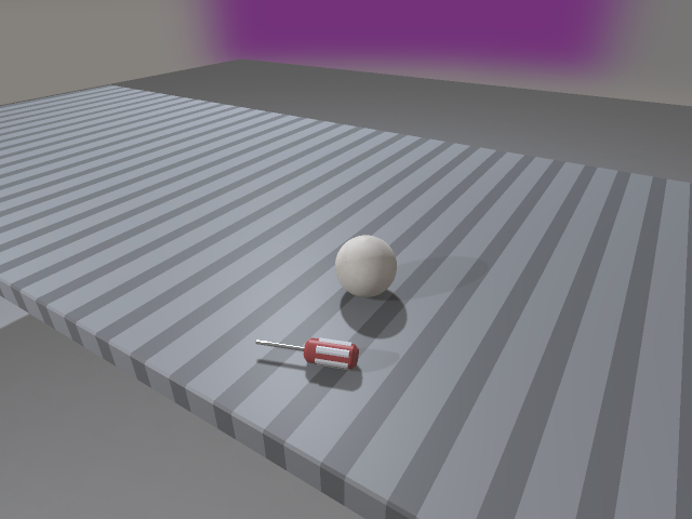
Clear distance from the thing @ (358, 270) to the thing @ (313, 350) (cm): 6.3cm
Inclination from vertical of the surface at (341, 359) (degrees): 22 degrees
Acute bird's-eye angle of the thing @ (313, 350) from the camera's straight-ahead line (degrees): 77 degrees
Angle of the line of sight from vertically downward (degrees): 59 degrees
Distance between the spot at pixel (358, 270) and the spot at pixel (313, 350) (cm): 8.6cm
